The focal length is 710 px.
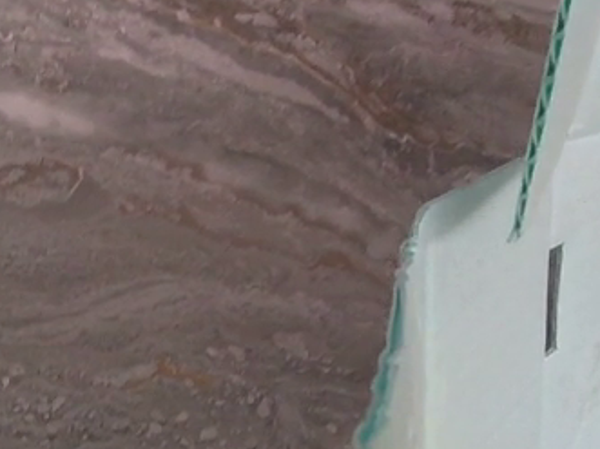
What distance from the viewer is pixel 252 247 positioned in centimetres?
21.6

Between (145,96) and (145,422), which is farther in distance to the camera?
(145,96)

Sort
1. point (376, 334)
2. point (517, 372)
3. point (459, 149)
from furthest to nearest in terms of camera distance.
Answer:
point (459, 149)
point (376, 334)
point (517, 372)

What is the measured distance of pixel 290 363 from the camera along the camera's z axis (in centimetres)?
19.4

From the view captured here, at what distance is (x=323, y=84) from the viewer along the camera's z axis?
0.893 ft

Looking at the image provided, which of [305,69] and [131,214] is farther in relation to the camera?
[305,69]

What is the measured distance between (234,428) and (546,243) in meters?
0.100

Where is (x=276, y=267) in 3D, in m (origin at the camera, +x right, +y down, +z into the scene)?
(-0.007, 0.013, 0.213)

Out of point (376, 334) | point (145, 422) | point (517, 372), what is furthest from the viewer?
point (376, 334)

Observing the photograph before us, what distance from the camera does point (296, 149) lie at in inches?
9.72

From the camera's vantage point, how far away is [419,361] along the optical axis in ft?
0.278

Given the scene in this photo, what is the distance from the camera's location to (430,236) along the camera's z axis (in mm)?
87

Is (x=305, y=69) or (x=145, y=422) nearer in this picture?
(x=145, y=422)

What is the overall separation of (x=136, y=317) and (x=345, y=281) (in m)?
0.062

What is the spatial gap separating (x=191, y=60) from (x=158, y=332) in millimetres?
111

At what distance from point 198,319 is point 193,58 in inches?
4.22

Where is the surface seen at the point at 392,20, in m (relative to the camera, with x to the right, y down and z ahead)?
(0.041, -0.089, 0.313)

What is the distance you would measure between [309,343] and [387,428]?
0.130 metres

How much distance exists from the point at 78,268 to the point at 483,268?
129mm

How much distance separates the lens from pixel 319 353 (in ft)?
0.651

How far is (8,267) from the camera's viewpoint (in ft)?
0.628

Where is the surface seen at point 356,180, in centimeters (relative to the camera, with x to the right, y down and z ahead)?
(2.0, -1.5, 24.5)

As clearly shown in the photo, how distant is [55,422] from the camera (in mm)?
169
